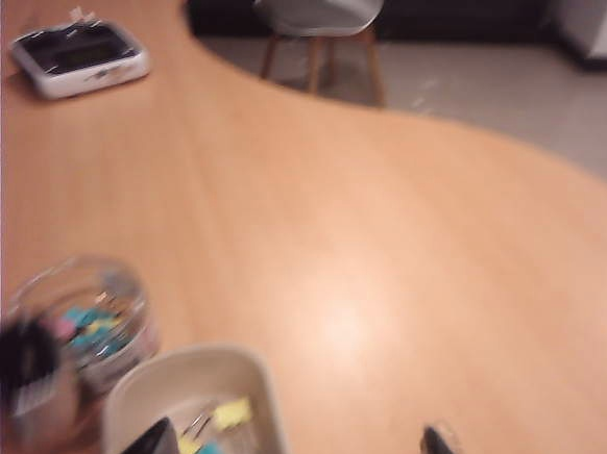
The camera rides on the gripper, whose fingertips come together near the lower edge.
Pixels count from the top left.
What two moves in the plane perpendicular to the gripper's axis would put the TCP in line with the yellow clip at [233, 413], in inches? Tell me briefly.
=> Go 3.0 inches left and 8.4 inches down.
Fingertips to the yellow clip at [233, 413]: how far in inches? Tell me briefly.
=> Looks like 11.4 inches.
